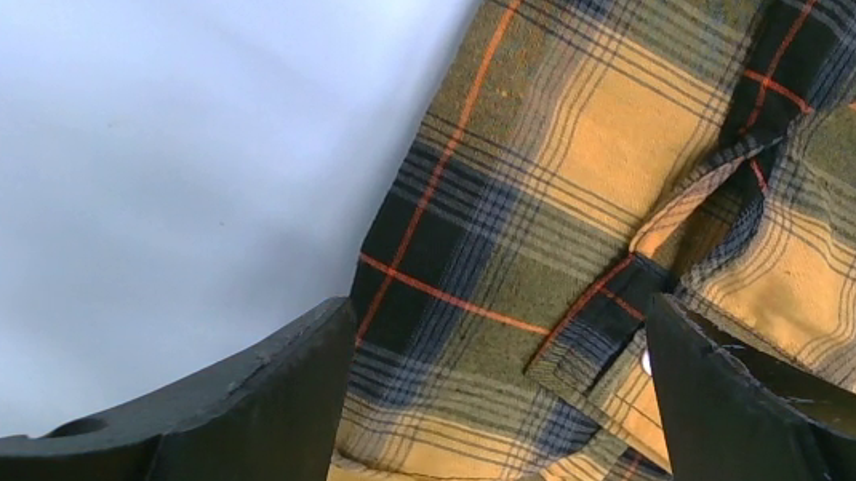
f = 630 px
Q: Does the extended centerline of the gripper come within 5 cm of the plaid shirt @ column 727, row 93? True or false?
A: false
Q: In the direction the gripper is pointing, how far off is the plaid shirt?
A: 7.5 cm
